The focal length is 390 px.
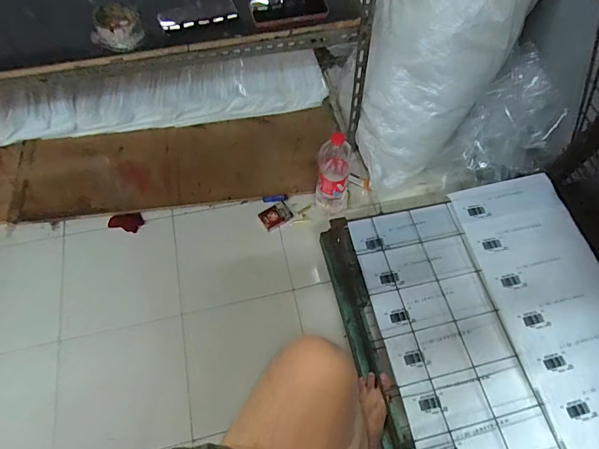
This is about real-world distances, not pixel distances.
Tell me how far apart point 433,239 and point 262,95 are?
74.5cm

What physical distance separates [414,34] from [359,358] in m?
0.84

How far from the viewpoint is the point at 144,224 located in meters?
1.17

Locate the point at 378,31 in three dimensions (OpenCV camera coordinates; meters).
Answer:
(0.233, -0.564, 1.127)

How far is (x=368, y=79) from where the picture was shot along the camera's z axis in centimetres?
110.1

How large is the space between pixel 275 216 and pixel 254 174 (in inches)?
7.20

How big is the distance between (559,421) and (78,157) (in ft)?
4.74

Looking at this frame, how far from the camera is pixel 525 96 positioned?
108.8cm

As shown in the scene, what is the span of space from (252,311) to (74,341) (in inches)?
16.90

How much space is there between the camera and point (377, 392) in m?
0.81

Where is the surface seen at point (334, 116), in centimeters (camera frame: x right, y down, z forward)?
(12.6, -38.8, 138.8)

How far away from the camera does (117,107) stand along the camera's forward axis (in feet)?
4.17

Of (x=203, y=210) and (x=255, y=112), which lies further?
(x=255, y=112)

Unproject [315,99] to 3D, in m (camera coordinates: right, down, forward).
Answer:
(0.056, -0.430, 1.341)

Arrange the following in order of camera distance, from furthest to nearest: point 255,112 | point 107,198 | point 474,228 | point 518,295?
point 255,112
point 107,198
point 474,228
point 518,295

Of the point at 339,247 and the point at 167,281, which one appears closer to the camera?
the point at 339,247

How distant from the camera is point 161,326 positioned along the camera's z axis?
3.322ft

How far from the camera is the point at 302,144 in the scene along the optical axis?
4.272 feet

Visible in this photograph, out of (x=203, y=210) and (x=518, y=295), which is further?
(x=203, y=210)

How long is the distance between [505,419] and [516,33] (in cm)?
96.7

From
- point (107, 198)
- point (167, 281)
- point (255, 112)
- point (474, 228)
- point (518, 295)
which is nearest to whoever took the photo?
point (518, 295)

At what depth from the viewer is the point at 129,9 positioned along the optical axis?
2.757ft

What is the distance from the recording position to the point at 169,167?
4.059ft
